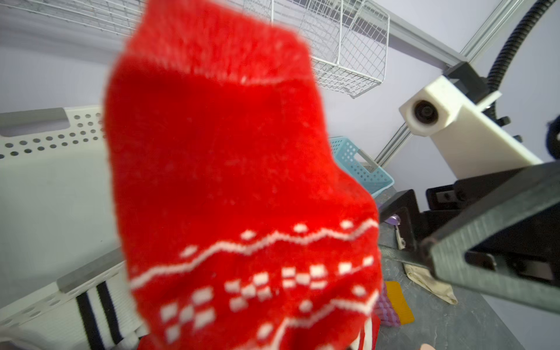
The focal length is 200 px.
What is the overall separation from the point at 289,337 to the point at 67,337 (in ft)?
0.984

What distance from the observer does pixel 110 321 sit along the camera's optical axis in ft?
0.765

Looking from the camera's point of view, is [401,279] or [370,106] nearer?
[401,279]

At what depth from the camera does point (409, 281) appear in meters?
0.457

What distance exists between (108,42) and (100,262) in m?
0.322

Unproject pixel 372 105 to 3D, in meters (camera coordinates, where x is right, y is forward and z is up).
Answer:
(0.281, 0.618, 0.197)

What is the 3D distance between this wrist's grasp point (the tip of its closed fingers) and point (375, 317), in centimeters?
33.8

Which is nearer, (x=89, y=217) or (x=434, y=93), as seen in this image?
(x=434, y=93)

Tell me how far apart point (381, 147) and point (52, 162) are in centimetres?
93.1

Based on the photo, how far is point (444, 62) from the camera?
0.591 meters

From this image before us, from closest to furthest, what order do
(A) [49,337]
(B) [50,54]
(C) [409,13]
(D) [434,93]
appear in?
(D) [434,93] → (A) [49,337] → (B) [50,54] → (C) [409,13]

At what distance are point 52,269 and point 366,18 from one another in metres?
0.642

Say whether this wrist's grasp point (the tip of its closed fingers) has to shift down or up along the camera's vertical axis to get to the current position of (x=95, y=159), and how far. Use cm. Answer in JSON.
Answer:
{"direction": "up", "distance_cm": 7.3}

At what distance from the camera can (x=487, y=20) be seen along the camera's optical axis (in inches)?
20.96

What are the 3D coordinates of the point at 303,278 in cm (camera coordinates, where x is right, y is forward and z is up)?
(0.7, 6.7, -3.4)

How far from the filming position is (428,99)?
0.122 meters

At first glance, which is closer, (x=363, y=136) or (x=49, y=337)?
(x=49, y=337)

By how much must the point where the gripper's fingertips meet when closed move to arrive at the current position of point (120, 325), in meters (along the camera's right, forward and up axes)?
(-0.192, 0.137, -0.119)

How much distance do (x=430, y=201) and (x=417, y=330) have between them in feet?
1.220

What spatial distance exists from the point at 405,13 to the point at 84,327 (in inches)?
29.18

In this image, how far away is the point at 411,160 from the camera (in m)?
0.729

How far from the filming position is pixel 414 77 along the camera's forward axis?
59.5 centimetres

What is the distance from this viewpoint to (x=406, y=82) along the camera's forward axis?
600 mm

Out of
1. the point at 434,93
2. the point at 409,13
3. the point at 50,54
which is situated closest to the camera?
the point at 434,93

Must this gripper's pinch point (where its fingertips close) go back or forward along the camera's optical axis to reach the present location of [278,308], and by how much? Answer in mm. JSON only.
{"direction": "back", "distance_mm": 26}

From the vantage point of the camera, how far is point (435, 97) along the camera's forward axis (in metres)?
0.123

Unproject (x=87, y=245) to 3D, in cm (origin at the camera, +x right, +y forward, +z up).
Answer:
(-28.8, 29.1, -10.1)
